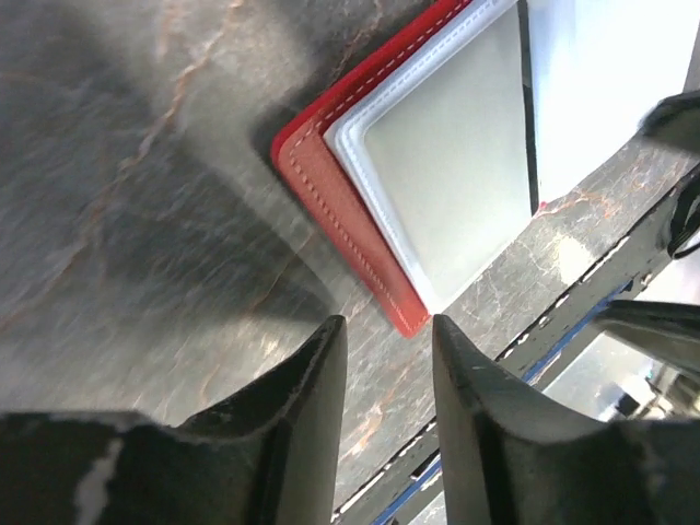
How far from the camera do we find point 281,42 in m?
0.09

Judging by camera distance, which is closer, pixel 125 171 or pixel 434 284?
pixel 125 171

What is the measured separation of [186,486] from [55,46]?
6.9cm

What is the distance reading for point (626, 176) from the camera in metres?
0.22

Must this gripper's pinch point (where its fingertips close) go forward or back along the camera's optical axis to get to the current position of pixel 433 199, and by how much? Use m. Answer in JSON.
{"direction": "back", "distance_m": 0.018}

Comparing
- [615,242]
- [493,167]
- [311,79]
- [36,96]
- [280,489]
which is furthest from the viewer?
[615,242]

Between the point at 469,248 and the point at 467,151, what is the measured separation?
40mm

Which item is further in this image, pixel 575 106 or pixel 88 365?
pixel 575 106

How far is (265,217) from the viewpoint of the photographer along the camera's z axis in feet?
0.38

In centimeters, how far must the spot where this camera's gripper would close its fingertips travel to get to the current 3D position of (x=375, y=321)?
2.1

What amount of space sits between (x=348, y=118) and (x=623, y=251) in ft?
0.85

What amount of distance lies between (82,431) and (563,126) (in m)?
0.15

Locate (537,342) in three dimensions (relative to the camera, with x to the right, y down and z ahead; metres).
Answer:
(0.120, 0.052, 0.293)

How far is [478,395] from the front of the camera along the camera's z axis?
81 millimetres

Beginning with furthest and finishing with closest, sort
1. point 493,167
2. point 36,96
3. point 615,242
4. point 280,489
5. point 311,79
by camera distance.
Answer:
point 615,242 > point 493,167 > point 311,79 > point 36,96 > point 280,489

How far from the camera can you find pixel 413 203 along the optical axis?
12.7cm

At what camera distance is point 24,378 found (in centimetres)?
10.5

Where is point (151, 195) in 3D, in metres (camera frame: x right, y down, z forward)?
(-0.039, -0.013, 0.096)

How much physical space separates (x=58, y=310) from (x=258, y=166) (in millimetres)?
49

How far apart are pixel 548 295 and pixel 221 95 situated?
0.718 feet

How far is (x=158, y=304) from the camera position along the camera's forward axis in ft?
0.37

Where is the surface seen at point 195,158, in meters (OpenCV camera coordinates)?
(-0.030, -0.021, 0.097)

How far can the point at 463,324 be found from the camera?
0.21 meters

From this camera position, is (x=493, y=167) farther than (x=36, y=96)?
Yes

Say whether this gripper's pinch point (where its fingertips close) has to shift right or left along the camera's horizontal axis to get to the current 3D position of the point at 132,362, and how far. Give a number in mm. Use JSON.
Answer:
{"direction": "left", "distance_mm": 64}

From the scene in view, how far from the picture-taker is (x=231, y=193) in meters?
0.11

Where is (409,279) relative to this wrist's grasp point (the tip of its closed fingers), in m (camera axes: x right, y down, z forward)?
(0.007, -0.014, 0.001)
